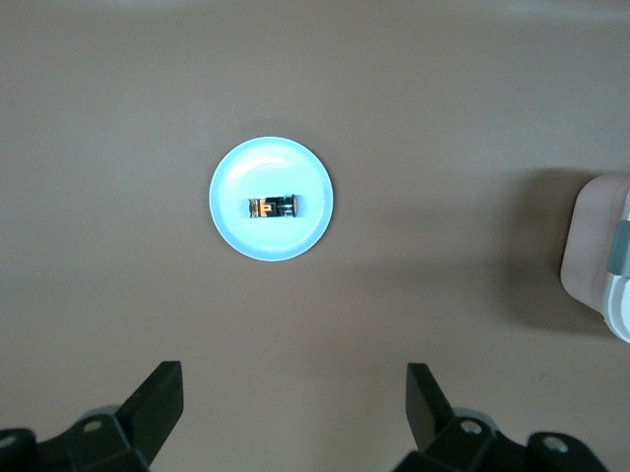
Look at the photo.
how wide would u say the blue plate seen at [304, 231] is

7.3 inches

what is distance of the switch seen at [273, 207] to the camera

21.7 inches

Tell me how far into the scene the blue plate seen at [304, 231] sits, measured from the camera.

23.2 inches

